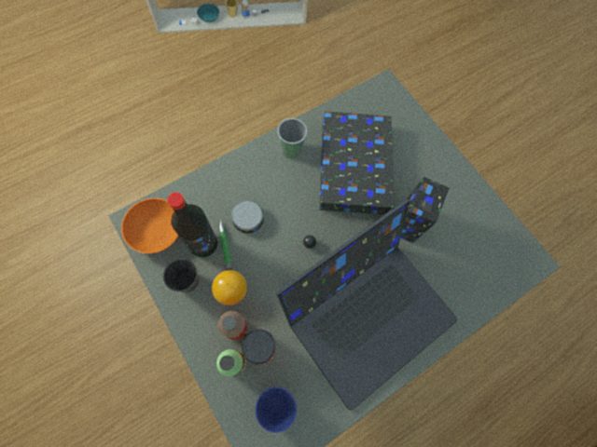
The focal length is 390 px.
Q1. Find the distance between the bottle at pixel 232,325 and the camera.
A1. 841mm

Q2. Tell me the distance between the camera and the spot at 379,18.
A2. 2302mm

Q3. In this picture, how far from the camera is the cup at pixel 291,134?
A3. 1112mm

Q4. What distance is there between the can at pixel 247,217 and the cup at pixel 291,134?
A4. 277mm

Q5. farther from camera: the spot at 99,335 than the spot at 380,124? Write 1 for yes and 0 for no.
A5. 1

